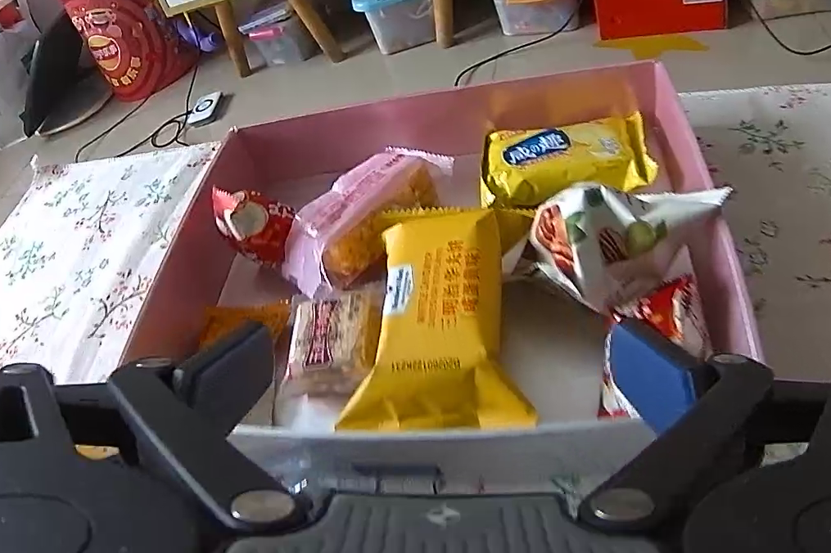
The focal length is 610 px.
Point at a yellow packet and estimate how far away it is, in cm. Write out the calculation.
Pixel: (535, 164)
Opposite edges: (482, 173), (646, 151)
Apparent span = sqrt((646 - 482)^2 + (173 - 151)^2) = 165 px
Physical span: about 8.1 cm
Distance = focal length * physical span / apparent span = 610 * 8.1 / 165 = 29.9 cm
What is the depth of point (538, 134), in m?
0.30
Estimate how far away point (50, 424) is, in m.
0.06
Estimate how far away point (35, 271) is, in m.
0.39
